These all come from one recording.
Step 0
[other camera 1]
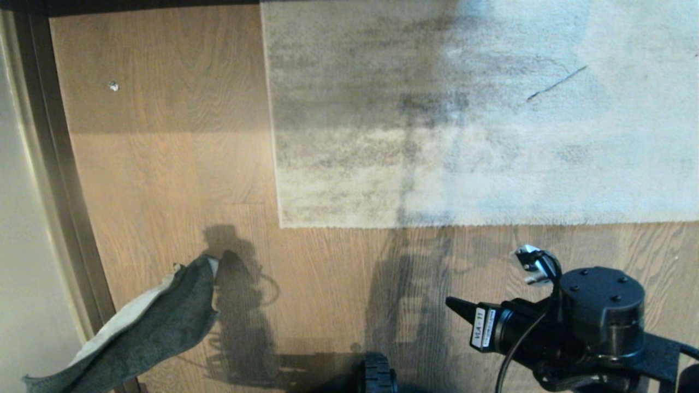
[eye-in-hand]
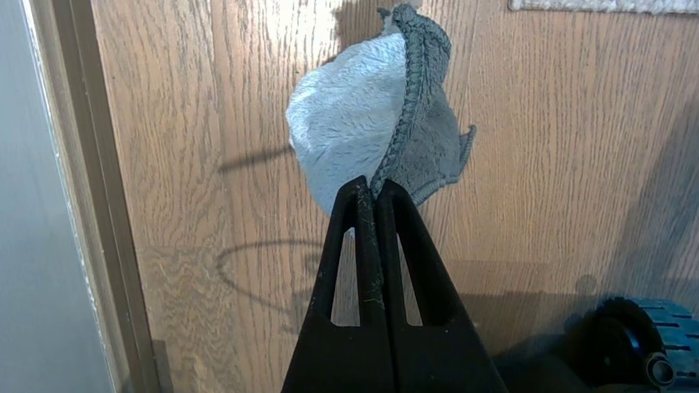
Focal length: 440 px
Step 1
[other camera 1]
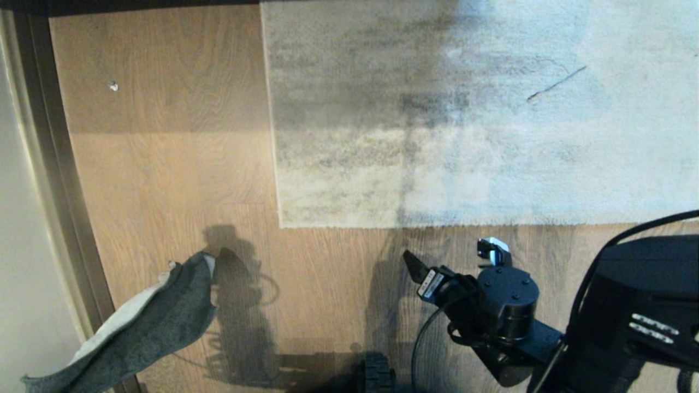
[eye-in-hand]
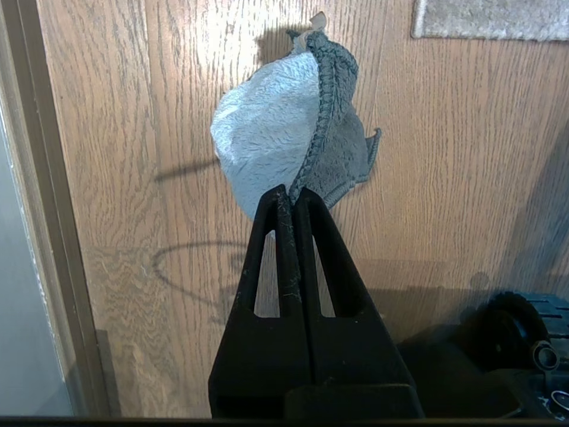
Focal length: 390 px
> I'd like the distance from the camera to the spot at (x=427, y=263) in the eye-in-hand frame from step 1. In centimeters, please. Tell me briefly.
The camera is 53.9 centimeters from the spot at (x=427, y=263) in the eye-in-hand frame from step 1.
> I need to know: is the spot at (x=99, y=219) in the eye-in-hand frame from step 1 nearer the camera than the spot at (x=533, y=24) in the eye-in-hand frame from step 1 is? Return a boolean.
false
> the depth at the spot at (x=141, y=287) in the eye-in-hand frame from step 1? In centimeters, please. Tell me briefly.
Around 53.8 centimeters.
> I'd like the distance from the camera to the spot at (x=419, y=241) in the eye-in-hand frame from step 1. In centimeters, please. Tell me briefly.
Looks like 52.5 centimeters.
